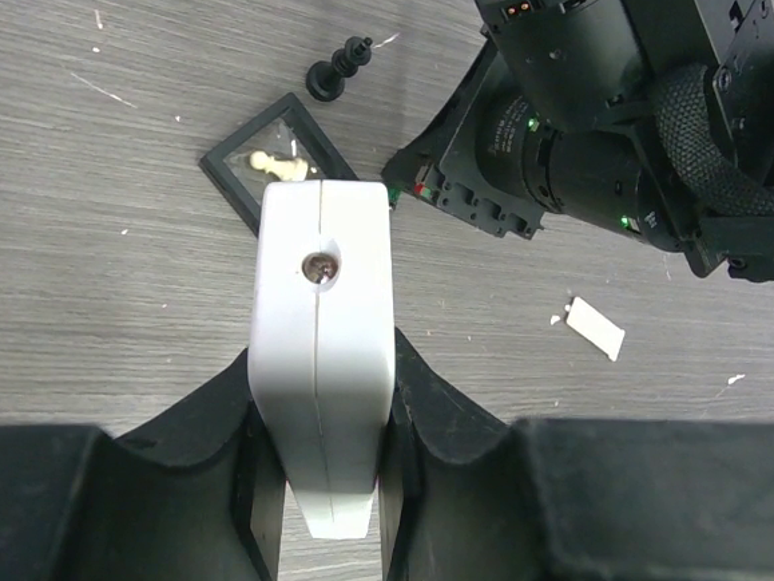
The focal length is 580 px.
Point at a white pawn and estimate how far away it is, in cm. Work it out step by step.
Pixel: (278, 166)
Edges: (249, 161), (306, 172)
Size in the image = √((306 - 249)² + (172 - 161)²) = 58 px
Physical size ≈ 3.4 cm
Distance = focal length · physical size / size in the image = 580 · 3.4 / 58 = 34.0 cm
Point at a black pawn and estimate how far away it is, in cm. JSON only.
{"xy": [325, 76], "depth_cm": 35.8}
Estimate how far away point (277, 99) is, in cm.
36.0
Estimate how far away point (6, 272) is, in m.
0.289
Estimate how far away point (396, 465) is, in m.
0.087
